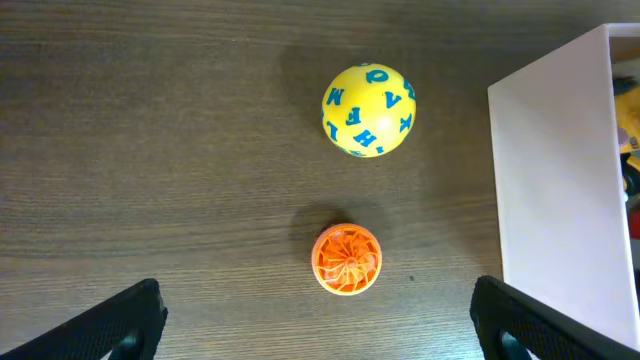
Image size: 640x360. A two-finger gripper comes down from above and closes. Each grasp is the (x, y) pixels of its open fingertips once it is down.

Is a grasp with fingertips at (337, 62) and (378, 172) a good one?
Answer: Yes

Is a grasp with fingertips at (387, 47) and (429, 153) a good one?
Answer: No

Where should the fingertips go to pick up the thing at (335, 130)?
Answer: [[320, 74], [407, 154]]

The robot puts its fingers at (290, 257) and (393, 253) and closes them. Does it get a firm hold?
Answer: Yes

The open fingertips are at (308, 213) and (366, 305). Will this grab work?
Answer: Yes

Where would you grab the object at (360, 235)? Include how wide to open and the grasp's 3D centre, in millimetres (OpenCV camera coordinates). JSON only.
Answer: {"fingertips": [[312, 293], [373, 220]], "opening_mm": 74, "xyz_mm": [17, 58, 253]}

